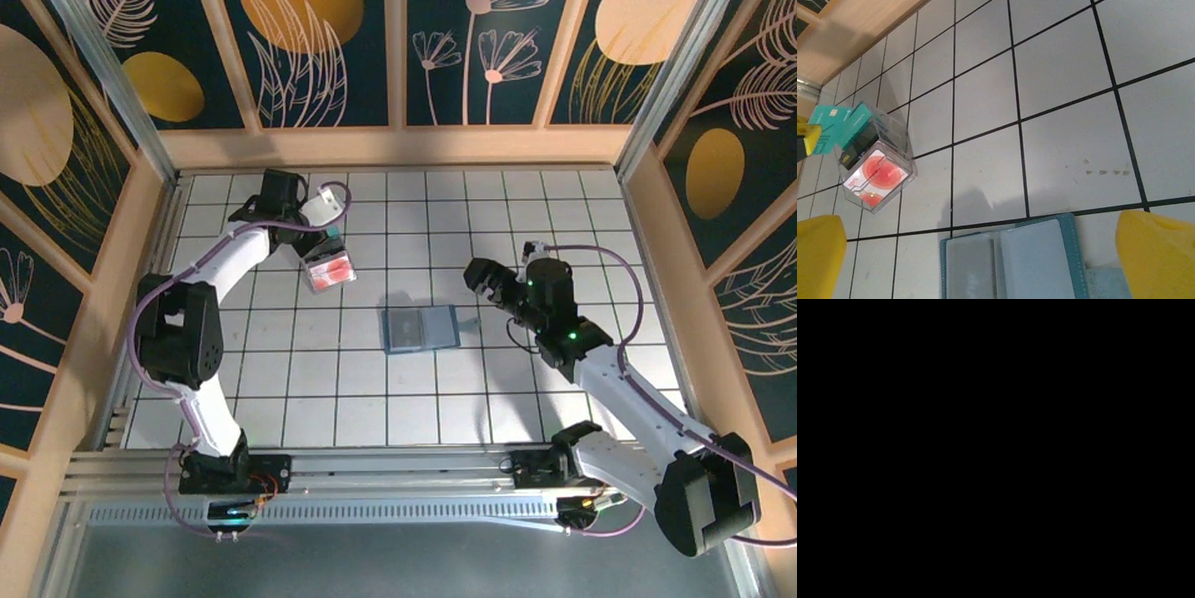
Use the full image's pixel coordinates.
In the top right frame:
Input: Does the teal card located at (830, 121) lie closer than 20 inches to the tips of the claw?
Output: Yes.
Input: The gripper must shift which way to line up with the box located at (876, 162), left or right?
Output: left
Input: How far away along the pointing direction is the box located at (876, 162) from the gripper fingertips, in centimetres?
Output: 26.5
